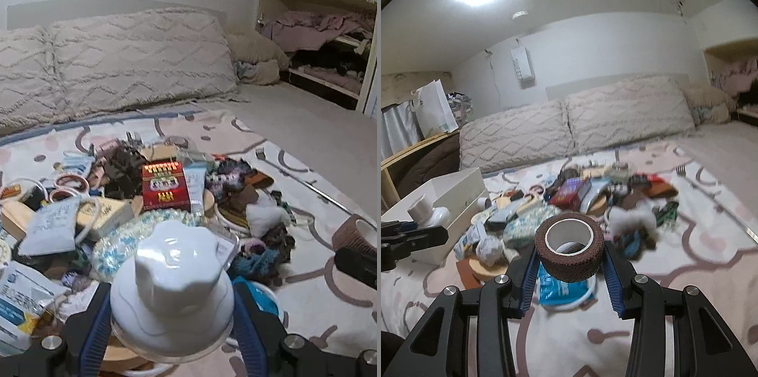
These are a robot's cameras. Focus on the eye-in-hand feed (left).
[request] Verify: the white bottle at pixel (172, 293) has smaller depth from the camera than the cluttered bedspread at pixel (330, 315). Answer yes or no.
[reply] yes
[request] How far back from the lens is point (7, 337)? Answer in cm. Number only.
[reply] 17.5
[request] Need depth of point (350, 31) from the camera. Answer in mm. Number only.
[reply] 1044
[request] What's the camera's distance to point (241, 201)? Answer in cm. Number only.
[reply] 38.3
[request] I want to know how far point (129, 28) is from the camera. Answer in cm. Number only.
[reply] 82.0
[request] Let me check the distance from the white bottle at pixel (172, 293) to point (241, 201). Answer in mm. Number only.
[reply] 315
